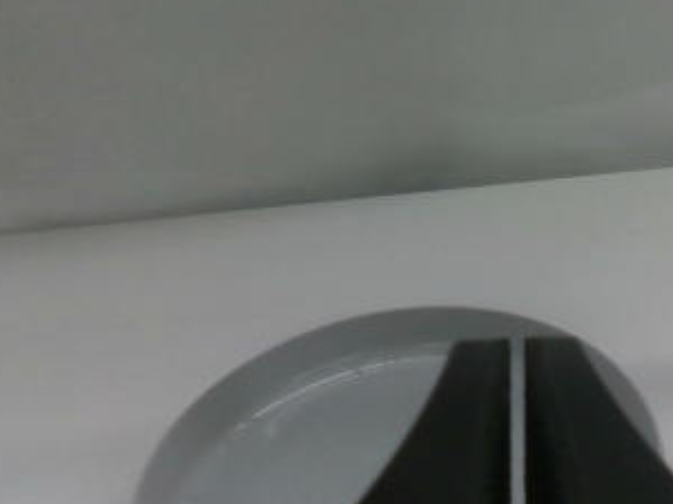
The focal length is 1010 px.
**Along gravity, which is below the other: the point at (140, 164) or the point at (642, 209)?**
point at (642, 209)

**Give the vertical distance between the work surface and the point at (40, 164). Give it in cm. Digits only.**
3.7

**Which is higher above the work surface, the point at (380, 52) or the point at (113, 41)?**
point at (113, 41)

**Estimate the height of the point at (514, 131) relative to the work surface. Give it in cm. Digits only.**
2.2

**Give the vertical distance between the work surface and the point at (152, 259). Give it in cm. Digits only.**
0.0

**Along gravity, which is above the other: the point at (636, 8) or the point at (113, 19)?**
point at (113, 19)

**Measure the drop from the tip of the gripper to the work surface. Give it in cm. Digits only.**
18.5

